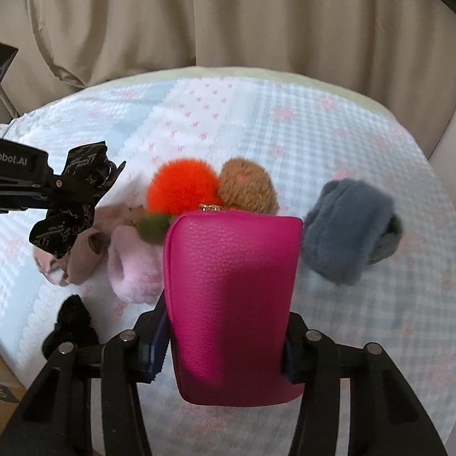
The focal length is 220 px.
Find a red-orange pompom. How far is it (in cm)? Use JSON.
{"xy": [183, 184], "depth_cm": 17.8}
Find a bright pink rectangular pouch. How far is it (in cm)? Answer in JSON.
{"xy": [228, 263], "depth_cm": 7.7}
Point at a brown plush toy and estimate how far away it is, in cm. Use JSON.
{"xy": [246, 187], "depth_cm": 18.3}
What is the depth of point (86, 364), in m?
0.06
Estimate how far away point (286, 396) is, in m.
0.08
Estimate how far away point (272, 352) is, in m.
0.08
